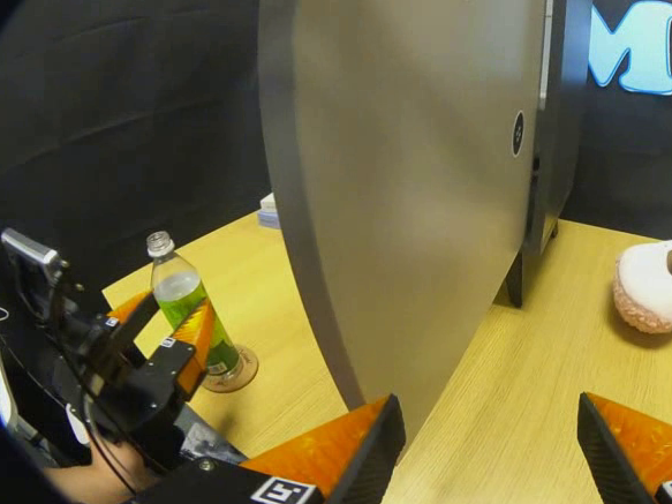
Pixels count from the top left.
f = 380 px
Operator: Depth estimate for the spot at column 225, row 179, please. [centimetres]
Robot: 121.2cm
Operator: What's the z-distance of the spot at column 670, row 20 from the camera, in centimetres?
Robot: 38.1cm
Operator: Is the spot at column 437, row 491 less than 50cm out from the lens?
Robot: Yep
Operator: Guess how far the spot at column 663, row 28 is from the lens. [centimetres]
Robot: 40.1cm
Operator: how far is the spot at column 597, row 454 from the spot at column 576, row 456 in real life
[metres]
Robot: 0.258m
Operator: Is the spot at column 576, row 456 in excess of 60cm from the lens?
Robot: Nope
